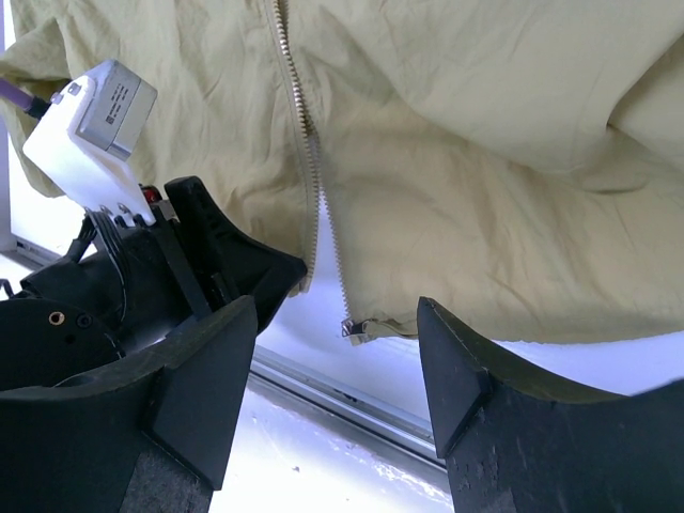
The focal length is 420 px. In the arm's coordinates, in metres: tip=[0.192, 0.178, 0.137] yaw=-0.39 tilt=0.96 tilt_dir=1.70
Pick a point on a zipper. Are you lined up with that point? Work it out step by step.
Zipper: pixel (310, 136)
Where the gripper would land if lowered straight down: (459, 273)
Offset right in the picture: about -0.107 m
Offset up in the picture: about 0.090 m
Picture right, in the arm's axes = (cos(yaw), sin(yaw)) = (cos(-0.39), sin(-0.39)) = (0.925, -0.380)
Picture up, in the arm's axes = (-sin(yaw), cos(yaw)) = (0.380, 0.925)
Move = offset right * picture right + offset up * picture up = -0.107 * (0.925, -0.380) + 0.090 * (0.380, 0.925) = (-0.065, 0.124) m
Goal = tip + move = (0.192, 0.178) + (-0.065, 0.124) = (0.127, 0.302) m
Length of the move = sqrt((-0.065)^2 + 0.124^2) = 0.140 m
Lined up (within 0.02 m)? 0.140 >= 0.02, so no
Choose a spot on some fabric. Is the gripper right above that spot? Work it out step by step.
Fabric: pixel (507, 139)
Where the gripper would land if lowered straight down: (459, 273)
Offset right in the picture: about 0.039 m
Offset up in the picture: about 0.066 m
Picture right, in the arm's axes = (cos(yaw), sin(yaw)) = (cos(-0.39), sin(-0.39)) = (0.925, -0.380)
Picture up, in the arm's axes = (-sin(yaw), cos(yaw)) = (0.380, 0.925)
Move = offset right * picture right + offset up * picture up = 0.039 * (0.925, -0.380) + 0.066 * (0.380, 0.925) = (0.061, 0.046) m
Goal = tip + move = (0.192, 0.178) + (0.061, 0.046) = (0.253, 0.224) m
Length of the move = sqrt(0.061^2 + 0.046^2) = 0.076 m
Lined up (within 0.02 m)? 0.076 >= 0.02, so no
